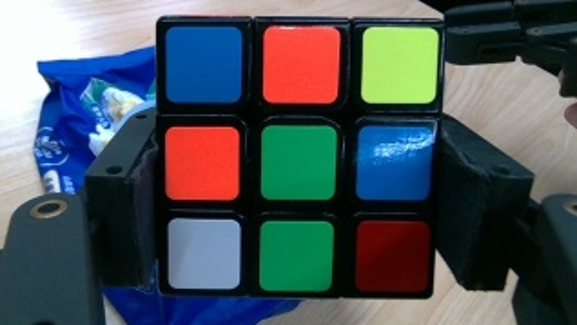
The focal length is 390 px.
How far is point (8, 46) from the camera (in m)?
0.302
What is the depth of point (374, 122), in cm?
8.5
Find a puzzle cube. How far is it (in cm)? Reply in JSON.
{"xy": [298, 157], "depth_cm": 8.6}
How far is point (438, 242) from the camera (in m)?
0.086
